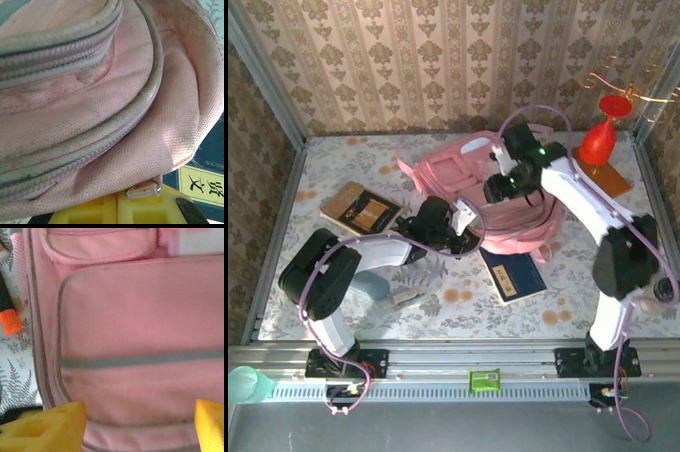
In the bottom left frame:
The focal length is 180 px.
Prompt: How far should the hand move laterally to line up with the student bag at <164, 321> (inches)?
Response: With respect to the gripper tips, the lateral displacement of the student bag at <164, 321> is 1.0 inches right.

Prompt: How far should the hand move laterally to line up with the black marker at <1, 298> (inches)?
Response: With respect to the gripper tips, the lateral displacement of the black marker at <1, 298> is 8.0 inches left.

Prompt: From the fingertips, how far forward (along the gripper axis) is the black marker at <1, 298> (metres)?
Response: The approach depth from the fingertips to the black marker at <1, 298> is about 0.202 metres.

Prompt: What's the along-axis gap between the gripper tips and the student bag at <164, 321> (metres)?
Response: The forward offset of the student bag at <164, 321> from the gripper's fingertips along the approach axis is 0.099 metres.

